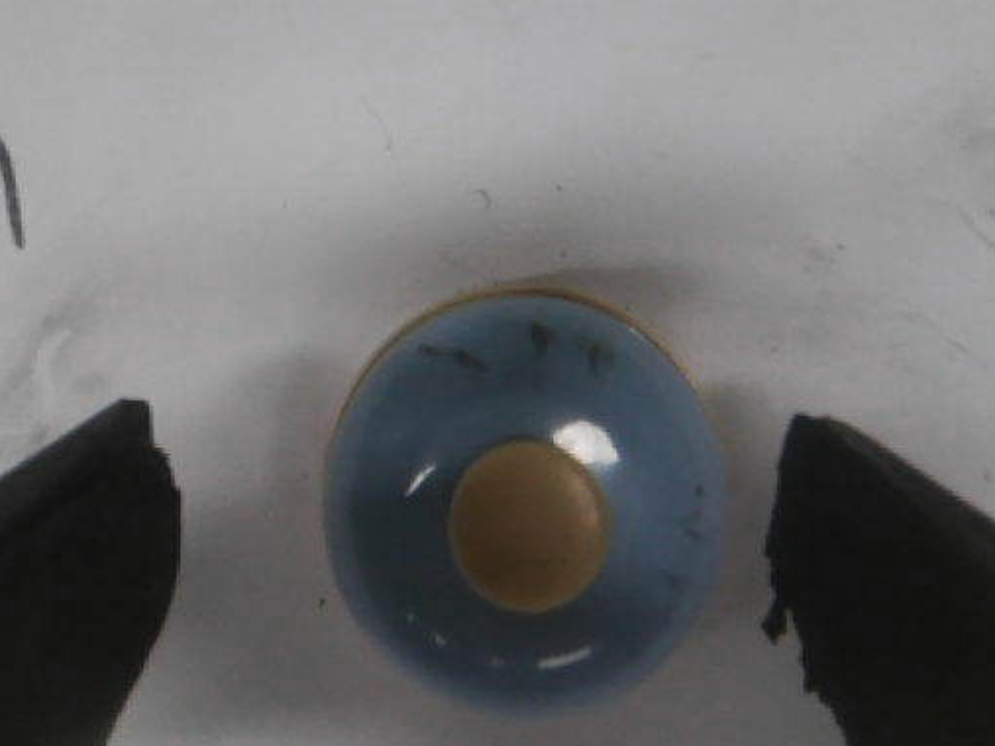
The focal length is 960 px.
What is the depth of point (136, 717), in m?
0.16
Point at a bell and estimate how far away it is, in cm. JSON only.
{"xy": [523, 519], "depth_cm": 12.2}
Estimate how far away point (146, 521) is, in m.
0.10
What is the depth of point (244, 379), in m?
0.17
